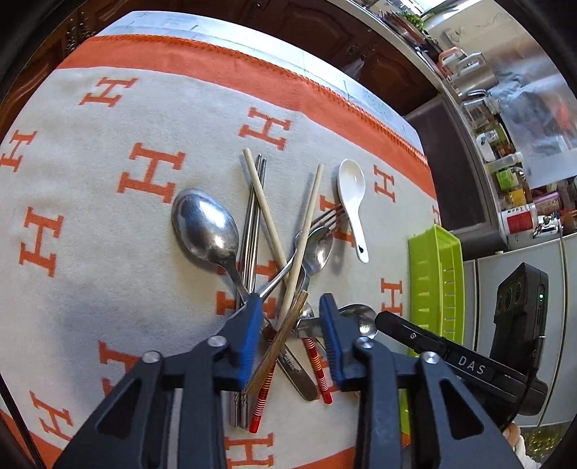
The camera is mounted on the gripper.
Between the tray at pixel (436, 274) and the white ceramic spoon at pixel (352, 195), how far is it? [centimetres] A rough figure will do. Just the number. 14
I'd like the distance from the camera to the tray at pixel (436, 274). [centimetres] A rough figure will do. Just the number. 22
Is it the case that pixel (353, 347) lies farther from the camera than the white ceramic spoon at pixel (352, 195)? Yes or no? No.
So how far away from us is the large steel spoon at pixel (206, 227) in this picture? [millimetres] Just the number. 140
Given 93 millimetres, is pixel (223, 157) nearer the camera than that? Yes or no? No.
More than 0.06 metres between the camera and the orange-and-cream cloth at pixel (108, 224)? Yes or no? Yes.
